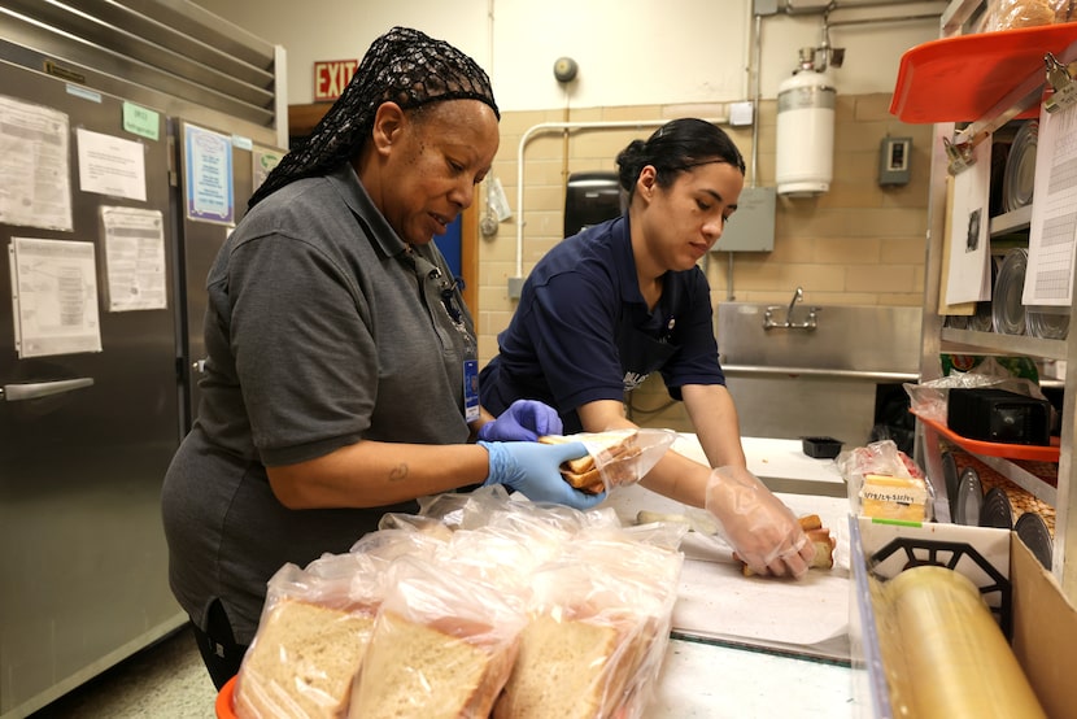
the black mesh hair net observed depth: 1.24 m.
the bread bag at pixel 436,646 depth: 0.87 m.
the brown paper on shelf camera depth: 1.83 m.
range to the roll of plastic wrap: 0.98 m.
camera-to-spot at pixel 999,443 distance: 1.34 m.
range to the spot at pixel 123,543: 2.32 m.
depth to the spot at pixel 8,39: 1.96 m.
